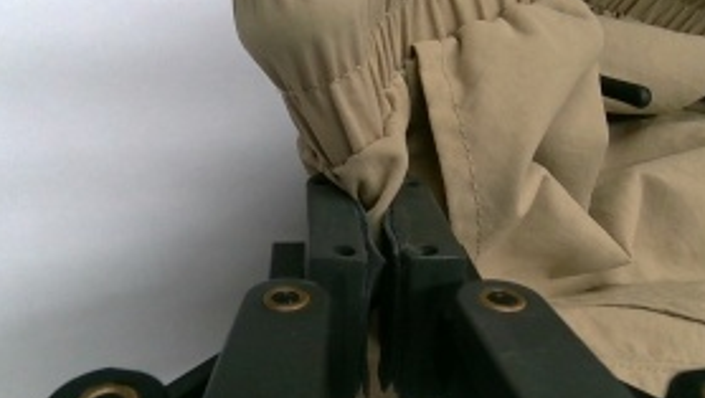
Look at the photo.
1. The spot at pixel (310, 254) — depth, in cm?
8.2 centimetres
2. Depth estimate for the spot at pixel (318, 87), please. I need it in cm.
8.8 centimetres
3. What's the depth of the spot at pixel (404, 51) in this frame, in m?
0.118 metres
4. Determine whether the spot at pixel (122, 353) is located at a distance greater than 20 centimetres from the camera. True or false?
false
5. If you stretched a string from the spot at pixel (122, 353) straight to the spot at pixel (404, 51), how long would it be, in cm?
8.9 centimetres
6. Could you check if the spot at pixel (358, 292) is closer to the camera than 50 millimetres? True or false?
false
